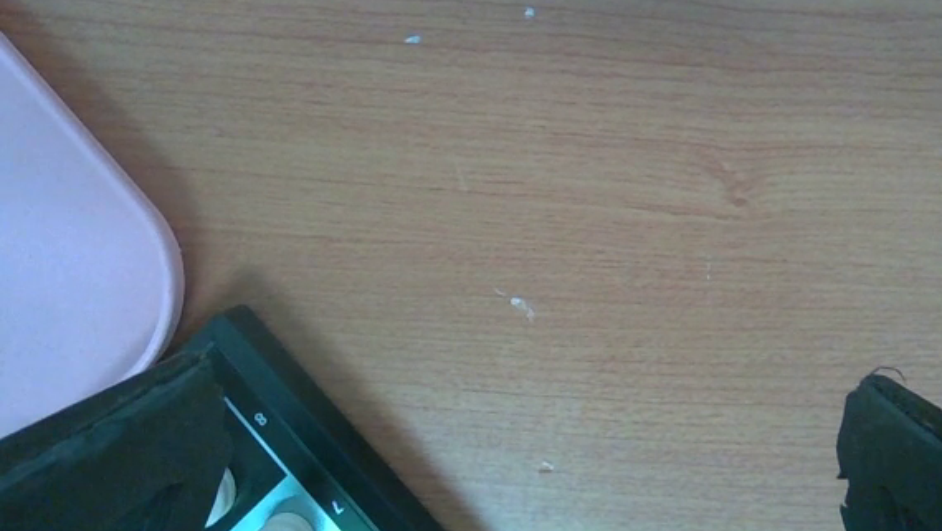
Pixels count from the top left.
The pink tray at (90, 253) - right of the hand or not? Reply YES or NO.
Answer:
NO
Along the gripper's pointing direction, would the pink tray lie beyond a 4.7 cm advance? Reply YES or NO.
Answer:
YES
